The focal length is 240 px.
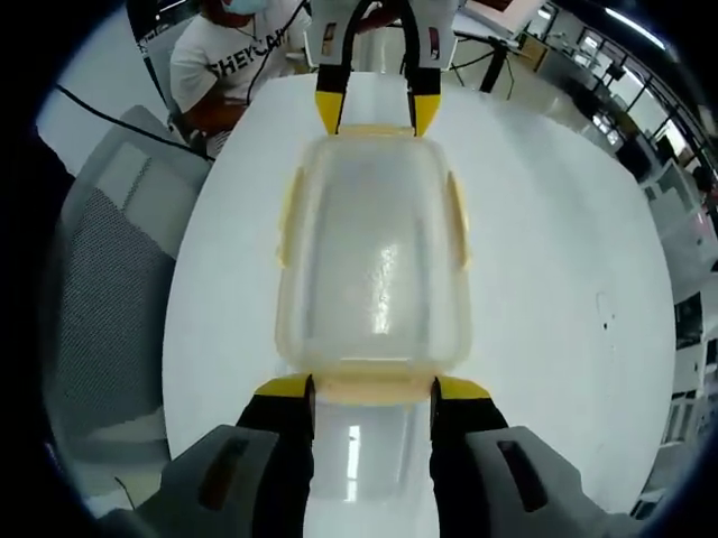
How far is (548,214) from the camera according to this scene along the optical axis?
10.38 inches

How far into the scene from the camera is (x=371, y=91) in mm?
334

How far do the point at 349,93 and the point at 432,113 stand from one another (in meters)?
0.28

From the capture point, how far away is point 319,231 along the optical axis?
18.8 cm

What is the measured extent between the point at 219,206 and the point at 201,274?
88 mm

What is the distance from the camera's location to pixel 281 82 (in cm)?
35.2

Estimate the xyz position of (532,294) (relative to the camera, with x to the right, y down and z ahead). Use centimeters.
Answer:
(18.7, 2.5, 22.5)

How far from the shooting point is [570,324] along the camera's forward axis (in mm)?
214

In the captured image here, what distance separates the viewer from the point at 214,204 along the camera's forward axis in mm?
248

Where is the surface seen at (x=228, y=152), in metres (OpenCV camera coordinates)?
(-0.208, -0.179, 0.278)

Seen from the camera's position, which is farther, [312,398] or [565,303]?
[565,303]

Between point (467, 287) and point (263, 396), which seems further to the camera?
point (467, 287)

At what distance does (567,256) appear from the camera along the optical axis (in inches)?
9.62

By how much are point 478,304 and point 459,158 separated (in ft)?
0.65

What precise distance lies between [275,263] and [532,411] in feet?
1.05

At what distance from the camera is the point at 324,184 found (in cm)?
19.9

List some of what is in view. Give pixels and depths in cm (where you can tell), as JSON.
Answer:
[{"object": "white T-shirt", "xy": [241, 62]}, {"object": "near-end latch", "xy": [370, 387], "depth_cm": 10.9}]

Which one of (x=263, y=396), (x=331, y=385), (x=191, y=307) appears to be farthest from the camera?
(x=191, y=307)
